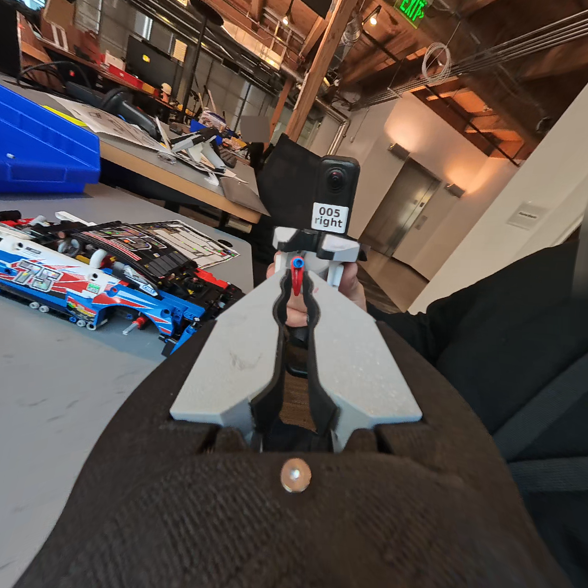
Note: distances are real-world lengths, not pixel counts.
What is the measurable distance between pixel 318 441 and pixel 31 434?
0.29 m

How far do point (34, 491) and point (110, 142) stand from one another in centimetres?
62.8

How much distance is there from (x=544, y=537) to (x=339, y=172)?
1.072 feet

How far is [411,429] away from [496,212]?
3337 mm

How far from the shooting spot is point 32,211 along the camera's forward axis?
0.36 metres

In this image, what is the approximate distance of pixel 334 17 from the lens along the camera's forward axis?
2951mm

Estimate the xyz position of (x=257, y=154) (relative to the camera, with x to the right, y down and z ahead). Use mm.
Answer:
(-425, -1669, 3104)

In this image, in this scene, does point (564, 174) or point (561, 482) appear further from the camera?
point (564, 174)

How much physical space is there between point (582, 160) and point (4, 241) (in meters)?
3.33

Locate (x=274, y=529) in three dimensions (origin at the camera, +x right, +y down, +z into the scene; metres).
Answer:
(-0.003, 0.040, 0.043)

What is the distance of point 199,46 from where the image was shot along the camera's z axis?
304.6 centimetres

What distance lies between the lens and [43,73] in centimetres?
78.9

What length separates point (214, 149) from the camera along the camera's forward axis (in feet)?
2.74

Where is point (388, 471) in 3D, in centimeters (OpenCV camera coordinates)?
(1.9, 3.5, 5.0)

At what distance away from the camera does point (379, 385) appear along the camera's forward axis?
0.232 feet

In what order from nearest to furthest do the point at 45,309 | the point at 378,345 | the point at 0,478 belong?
the point at 378,345
the point at 0,478
the point at 45,309

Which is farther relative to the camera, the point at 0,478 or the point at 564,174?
the point at 564,174

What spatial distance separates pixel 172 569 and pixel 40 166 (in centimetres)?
52.4

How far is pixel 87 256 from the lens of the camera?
263mm

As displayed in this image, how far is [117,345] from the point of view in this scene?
24.3 cm

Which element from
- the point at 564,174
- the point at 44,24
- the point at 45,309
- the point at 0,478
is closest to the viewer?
the point at 0,478

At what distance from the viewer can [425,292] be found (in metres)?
3.01
